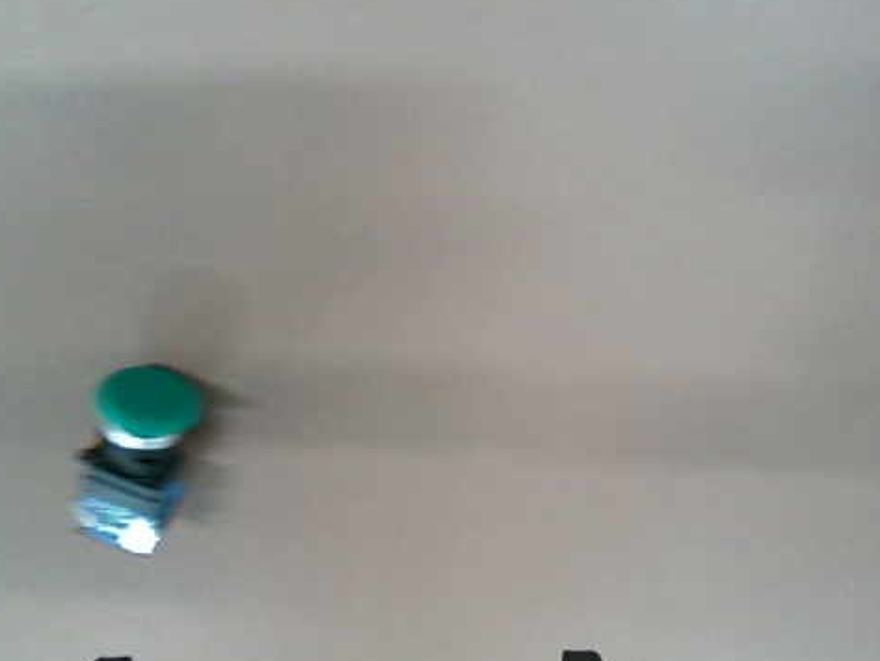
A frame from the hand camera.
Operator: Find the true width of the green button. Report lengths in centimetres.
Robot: The real width of the green button is roughly 4.1 centimeters.
